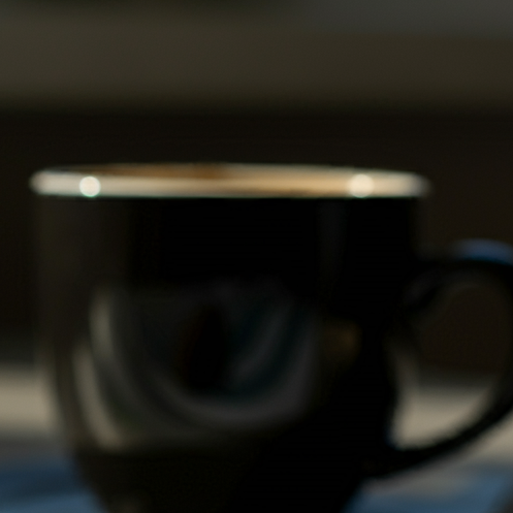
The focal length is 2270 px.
What would the mug rim measure tip to tip? Measure in cm.
~9.2 cm
